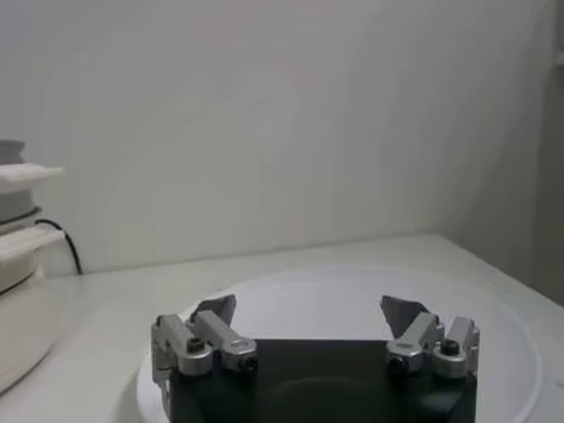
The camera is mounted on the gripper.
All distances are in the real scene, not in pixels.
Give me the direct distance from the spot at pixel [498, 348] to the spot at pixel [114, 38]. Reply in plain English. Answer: The 3D distance between the spot at pixel [498, 348] and the spot at pixel [114, 38] comes to 25.7 in.
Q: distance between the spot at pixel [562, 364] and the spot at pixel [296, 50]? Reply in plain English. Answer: The actual distance between the spot at pixel [562, 364] and the spot at pixel [296, 50] is close to 20.7 in.
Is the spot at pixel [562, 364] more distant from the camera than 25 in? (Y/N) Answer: N.
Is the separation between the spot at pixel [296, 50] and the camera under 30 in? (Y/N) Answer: Y.
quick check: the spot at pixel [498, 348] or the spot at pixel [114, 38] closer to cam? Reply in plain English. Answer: In this photo, of the spot at pixel [498, 348] and the spot at pixel [114, 38], the one closer to the camera is the spot at pixel [498, 348].
